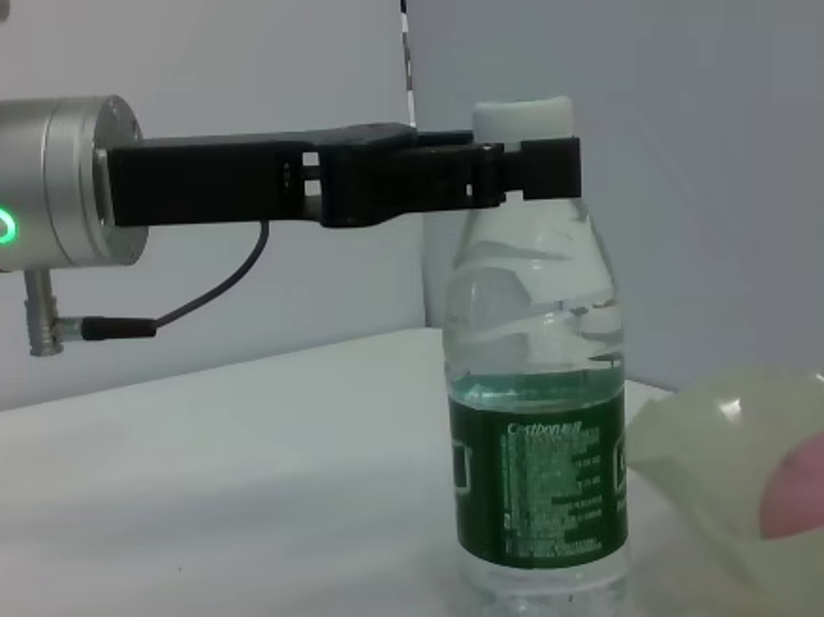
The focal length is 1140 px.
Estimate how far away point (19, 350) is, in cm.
76.0
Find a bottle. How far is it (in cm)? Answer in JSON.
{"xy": [535, 362], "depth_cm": 35.7}
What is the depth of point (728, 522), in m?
0.430
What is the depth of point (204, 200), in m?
0.351
